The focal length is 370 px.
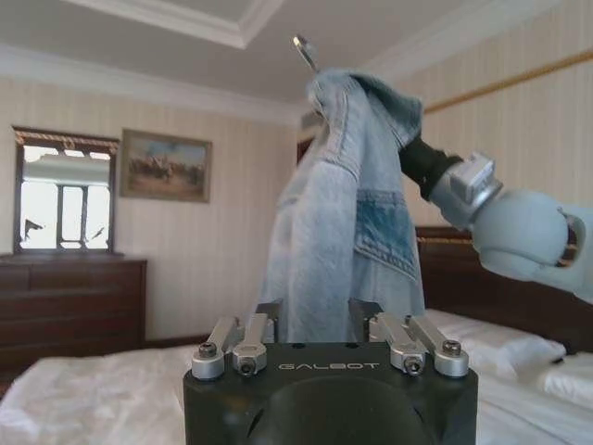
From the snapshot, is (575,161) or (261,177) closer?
(575,161)

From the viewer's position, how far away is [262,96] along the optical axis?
366.2 centimetres

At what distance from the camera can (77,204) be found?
9.756 ft

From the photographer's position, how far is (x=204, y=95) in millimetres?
3457

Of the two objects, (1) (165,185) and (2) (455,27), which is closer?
(2) (455,27)

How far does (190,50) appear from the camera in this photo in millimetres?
2745

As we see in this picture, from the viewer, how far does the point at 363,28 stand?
7.977 feet

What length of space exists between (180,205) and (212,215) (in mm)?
318

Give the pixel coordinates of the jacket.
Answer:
[347, 209]

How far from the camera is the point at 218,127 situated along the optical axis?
3534 millimetres

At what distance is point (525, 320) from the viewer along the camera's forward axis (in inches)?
71.11

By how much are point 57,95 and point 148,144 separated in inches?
29.51

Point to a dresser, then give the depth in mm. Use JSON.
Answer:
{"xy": [69, 311], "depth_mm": 2622}

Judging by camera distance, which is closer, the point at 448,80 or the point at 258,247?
the point at 448,80

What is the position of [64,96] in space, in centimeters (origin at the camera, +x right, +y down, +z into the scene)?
(-187.5, -104.5, 291.3)

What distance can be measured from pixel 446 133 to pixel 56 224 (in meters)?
2.981

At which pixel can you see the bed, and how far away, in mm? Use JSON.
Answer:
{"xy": [103, 394], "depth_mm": 1122}

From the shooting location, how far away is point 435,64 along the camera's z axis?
2339mm

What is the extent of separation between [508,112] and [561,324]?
3.533 feet

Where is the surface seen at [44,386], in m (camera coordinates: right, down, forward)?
(-0.797, 0.501, 1.138)
